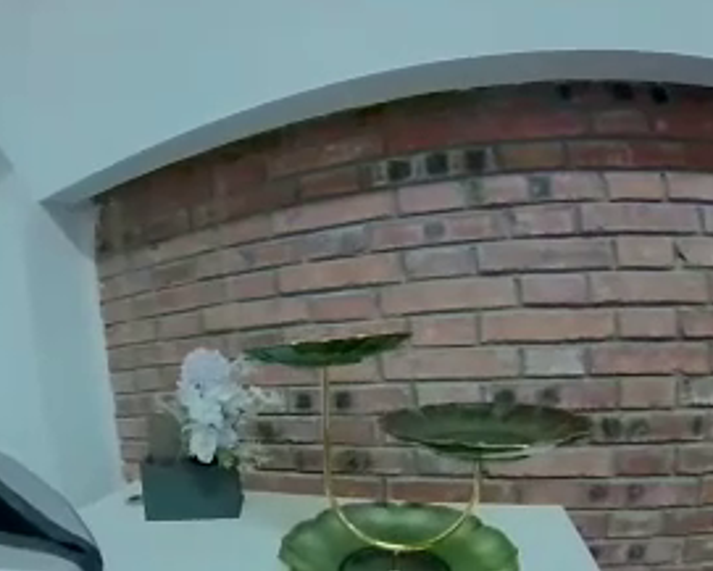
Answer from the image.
Between the tiered green dish at [398, 564] and the spot at [516, 380], the distance is 16 inches.
The spot at [30, 235] sits 27 inches from the camera.
Of the two, the tiered green dish at [398, 564] and the spot at [456, 346], the one nearest the camera is the tiered green dish at [398, 564].
The distance of the spot at [24, 519] from the spot at [303, 219] is about 28 inches.
The camera sees the spot at [303, 219] at a depth of 31 inches.
